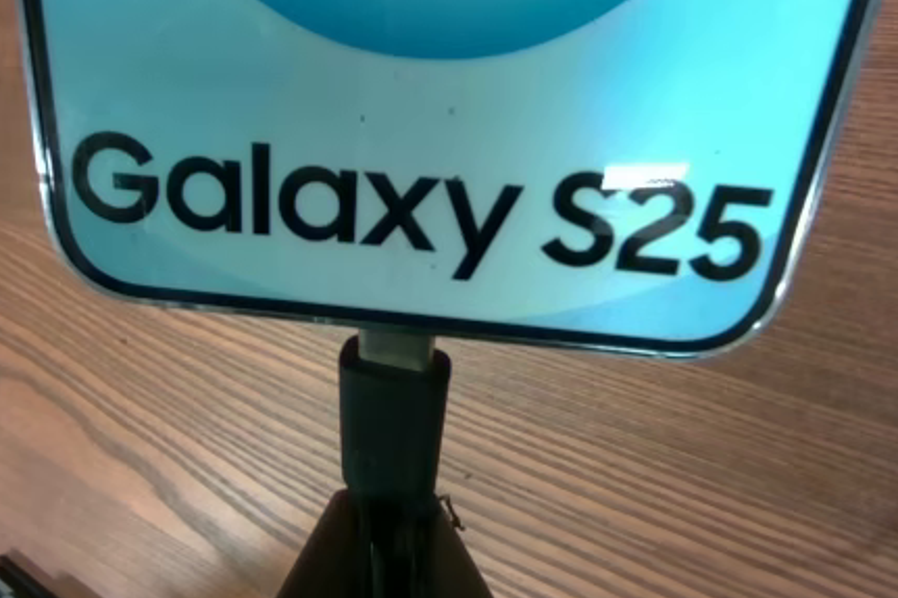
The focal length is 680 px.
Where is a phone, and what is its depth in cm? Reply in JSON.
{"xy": [451, 117], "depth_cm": 5.5}
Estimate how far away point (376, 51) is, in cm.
5.4
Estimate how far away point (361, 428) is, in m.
0.084
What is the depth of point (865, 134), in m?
0.265
